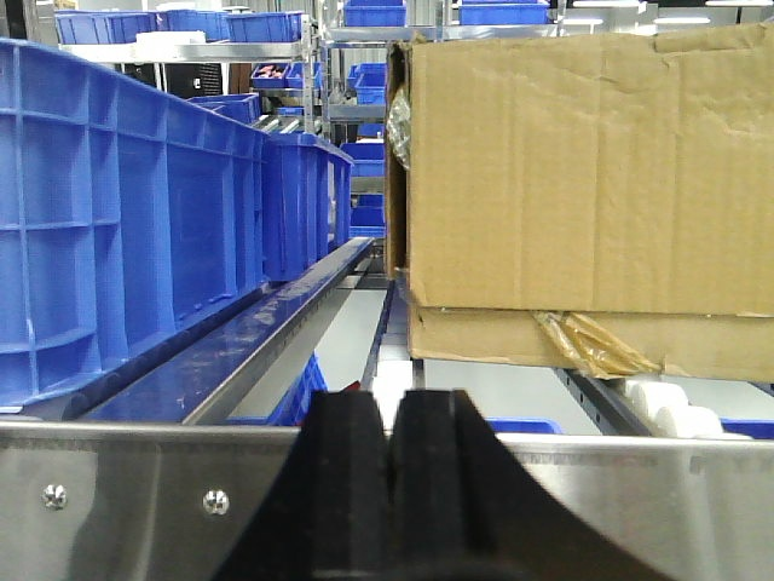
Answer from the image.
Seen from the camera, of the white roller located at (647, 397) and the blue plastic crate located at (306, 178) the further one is the blue plastic crate.
